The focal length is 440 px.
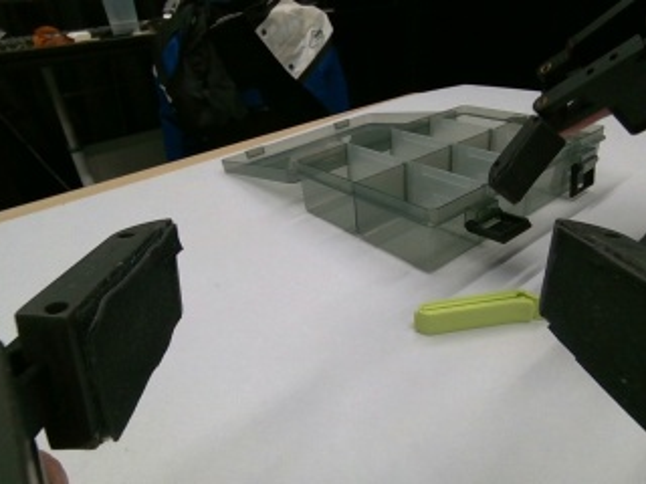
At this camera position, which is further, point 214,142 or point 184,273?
point 214,142

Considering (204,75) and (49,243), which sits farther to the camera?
(204,75)

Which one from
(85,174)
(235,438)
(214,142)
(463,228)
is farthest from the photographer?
(85,174)

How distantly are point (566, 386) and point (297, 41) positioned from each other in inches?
42.54

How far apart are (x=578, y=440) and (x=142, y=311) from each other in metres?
0.154

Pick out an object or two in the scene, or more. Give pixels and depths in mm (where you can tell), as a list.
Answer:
- box [408, 190]
- clip [477, 311]: 204 mm

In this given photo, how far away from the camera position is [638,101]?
0.191 meters

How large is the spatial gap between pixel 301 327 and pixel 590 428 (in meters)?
0.128

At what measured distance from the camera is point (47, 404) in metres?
0.067

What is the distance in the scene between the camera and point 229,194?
0.384m

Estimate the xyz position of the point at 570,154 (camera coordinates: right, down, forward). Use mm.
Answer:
(171, -61, 299)

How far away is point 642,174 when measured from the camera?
34.5 centimetres

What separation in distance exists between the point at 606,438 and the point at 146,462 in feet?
0.546

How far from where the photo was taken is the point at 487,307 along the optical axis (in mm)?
204

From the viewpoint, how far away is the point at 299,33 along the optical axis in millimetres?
1083

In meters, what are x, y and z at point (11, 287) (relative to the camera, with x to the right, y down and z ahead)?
(-0.197, 0.029, 0.279)

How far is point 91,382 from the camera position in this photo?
6.7 centimetres

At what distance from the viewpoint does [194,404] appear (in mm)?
184
